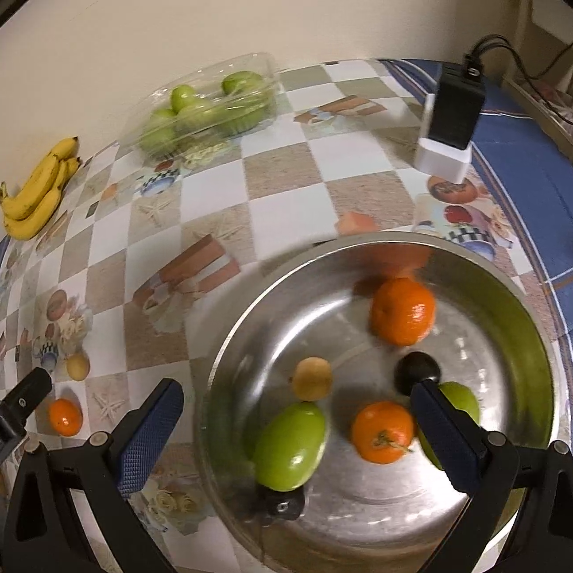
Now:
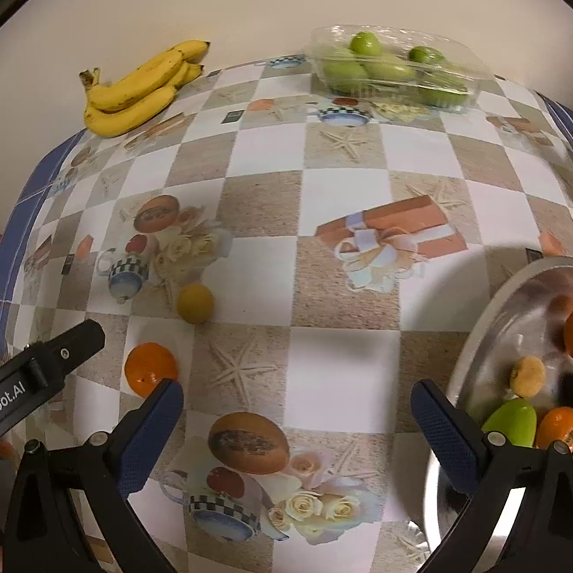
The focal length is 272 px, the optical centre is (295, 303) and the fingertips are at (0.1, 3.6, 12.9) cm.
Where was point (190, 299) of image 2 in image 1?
[75, 365]
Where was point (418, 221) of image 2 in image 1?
[199, 263]
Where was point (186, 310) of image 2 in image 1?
[73, 373]
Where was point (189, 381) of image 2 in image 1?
[88, 420]
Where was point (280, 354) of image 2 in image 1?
[125, 392]
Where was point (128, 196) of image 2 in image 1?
[41, 294]
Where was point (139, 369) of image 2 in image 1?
[57, 417]
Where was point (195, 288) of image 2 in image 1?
[79, 356]
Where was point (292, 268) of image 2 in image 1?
[123, 328]
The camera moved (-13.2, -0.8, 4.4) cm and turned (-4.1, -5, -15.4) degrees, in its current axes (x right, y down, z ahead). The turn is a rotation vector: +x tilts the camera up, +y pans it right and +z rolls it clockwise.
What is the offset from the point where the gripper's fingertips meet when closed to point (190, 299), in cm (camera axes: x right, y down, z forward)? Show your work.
Match in image 1: (75, 365)
Lens distortion: too large to triangulate
Depth by eye ≈ 16.2 cm
Right of the camera ≈ -6.5 cm
Down from the camera ≈ -0.3 cm
From the fingertips = (right, down, depth) - fingertips = (-6.5, -0.3, 16.2) - (0.1, 3.6, 12.9) = (-6.6, -3.9, 3.3) cm
Between the fingers? no
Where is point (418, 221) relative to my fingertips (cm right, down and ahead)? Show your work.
Match in image 1: (199, 263)
Lens distortion: too large to triangulate
Depth by eye ≈ 17.0 cm
Right of the camera ≈ 8.6 cm
Down from the camera ≈ -5.7 cm
From the fingertips = (right, down, depth) - fingertips = (8.6, -5.7, 17.0) - (0.1, 3.6, 12.9) = (8.5, -9.3, 4.1) cm
Between the fingers? no
